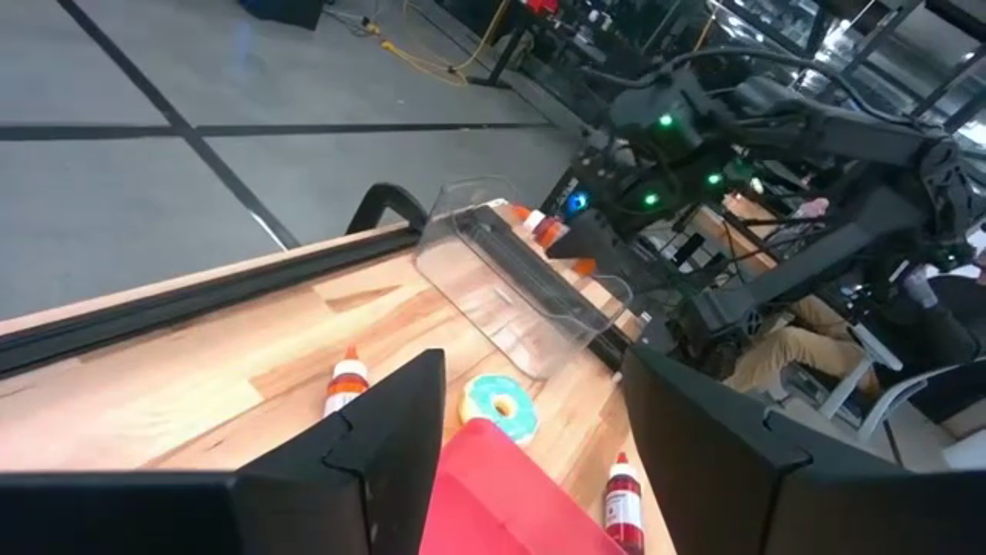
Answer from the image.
[request] To center the gripper's aim on the small bottle seen at (624, 518), which vertical direction in the camera picture?
[reply] down
[request] Can you see if the small bottle seen at (624, 518) is left of the fingertips?
[reply] No.
[request] Measured only along the gripper's pointing direction, how far away from the fingertips is the small bottle seen at (624, 518)? Give it in cm. Digits only.
[reply] 26.5
